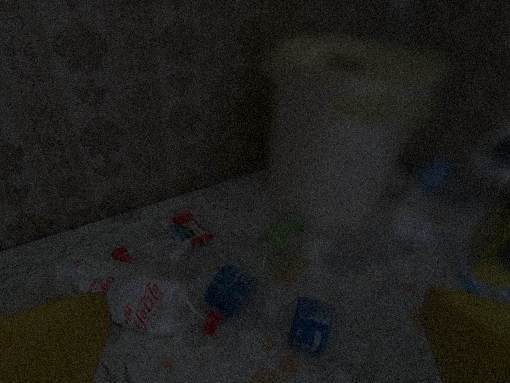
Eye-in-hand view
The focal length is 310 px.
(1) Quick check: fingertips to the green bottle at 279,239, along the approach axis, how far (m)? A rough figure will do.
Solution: Approx. 0.34 meters
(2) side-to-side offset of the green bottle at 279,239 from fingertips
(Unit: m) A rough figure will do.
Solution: 0.03 meters right
